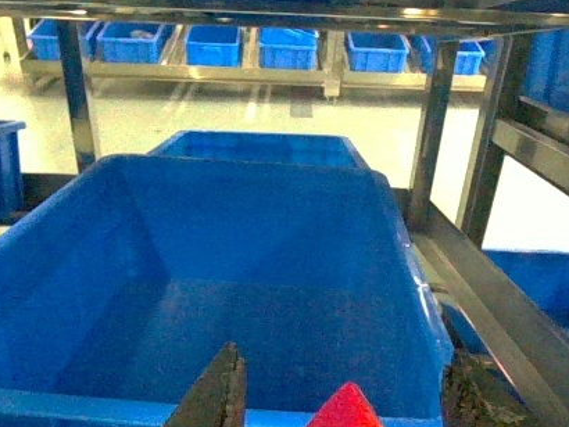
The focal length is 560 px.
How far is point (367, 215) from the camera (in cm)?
64.9
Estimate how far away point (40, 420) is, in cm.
26.3
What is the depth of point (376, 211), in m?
0.590
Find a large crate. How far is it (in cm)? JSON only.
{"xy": [233, 146], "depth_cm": 107.4}
